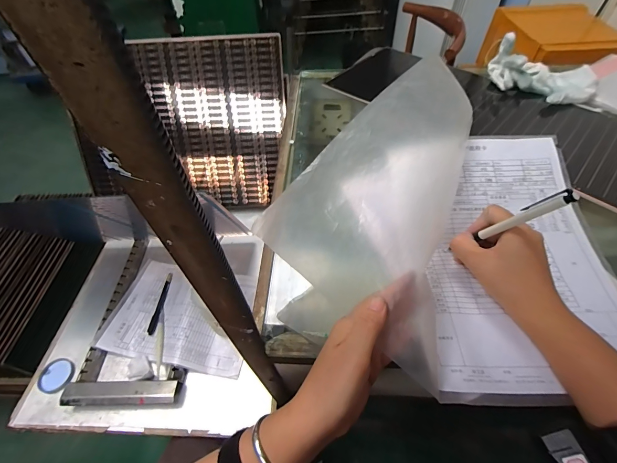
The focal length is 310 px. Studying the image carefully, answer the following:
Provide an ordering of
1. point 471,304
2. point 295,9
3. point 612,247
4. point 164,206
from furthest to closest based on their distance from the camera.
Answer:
point 295,9, point 612,247, point 471,304, point 164,206

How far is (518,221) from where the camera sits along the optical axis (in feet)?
0.935

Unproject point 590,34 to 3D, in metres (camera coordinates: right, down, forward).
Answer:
(0.985, -0.686, 1.090)

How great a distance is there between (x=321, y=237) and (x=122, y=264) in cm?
59.6

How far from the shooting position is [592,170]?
429mm

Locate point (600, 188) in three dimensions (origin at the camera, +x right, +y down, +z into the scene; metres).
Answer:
(0.384, -0.056, 0.409)

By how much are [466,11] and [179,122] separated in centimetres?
156.6

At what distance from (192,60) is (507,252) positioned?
0.725 m

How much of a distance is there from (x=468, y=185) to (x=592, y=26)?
1236 mm

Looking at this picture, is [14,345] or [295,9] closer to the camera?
[14,345]

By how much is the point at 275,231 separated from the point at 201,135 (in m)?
0.561

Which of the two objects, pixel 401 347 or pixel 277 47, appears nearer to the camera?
pixel 401 347

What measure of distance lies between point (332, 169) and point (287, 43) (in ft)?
6.026

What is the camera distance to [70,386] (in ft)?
1.778

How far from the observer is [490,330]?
30.4cm

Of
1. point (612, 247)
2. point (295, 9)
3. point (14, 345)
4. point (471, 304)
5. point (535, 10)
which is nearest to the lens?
point (471, 304)

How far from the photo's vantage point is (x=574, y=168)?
43.2 centimetres

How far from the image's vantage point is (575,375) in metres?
0.250

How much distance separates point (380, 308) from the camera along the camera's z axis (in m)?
0.262

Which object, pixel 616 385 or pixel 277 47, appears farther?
pixel 277 47

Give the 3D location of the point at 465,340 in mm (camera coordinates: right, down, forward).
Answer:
(148, 103, 295)

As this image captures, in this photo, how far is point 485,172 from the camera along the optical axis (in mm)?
390

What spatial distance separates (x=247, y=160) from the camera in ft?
2.516
